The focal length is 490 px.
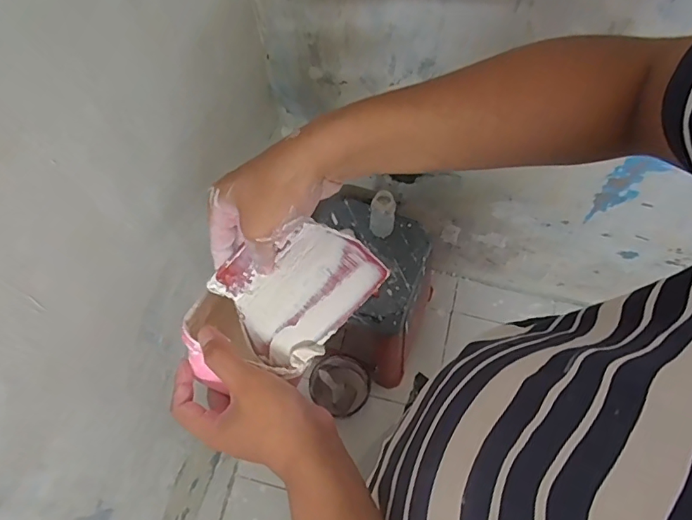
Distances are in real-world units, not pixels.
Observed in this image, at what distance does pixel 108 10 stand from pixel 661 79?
0.50 metres

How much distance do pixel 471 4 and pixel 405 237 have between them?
1.679 feet

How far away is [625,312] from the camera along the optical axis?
0.32 meters

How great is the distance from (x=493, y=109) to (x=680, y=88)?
0.345 ft

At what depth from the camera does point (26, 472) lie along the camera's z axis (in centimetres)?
51.2

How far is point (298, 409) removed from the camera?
1.226ft

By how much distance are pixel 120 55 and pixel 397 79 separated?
0.48m

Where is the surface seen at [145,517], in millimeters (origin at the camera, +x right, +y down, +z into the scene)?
(-334, 429, 823)

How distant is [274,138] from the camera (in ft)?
3.53

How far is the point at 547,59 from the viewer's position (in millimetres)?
330

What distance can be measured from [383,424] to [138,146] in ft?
3.52

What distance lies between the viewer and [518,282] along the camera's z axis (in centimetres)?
147.4

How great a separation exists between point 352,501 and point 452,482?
8.1 centimetres

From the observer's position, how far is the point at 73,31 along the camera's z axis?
0.46m

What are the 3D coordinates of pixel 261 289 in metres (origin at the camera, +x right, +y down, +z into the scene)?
(-0.069, 0.024, 0.405)

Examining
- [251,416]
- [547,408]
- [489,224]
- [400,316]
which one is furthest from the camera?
[489,224]

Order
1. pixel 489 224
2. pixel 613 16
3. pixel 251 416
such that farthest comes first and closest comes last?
pixel 489 224
pixel 613 16
pixel 251 416

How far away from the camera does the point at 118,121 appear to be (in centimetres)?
53.4

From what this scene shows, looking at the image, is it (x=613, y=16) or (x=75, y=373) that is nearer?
(x=75, y=373)

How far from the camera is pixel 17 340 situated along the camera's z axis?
45.7cm

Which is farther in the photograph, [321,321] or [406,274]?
[406,274]

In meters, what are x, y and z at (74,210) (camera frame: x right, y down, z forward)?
(-0.267, -0.049, 0.486)
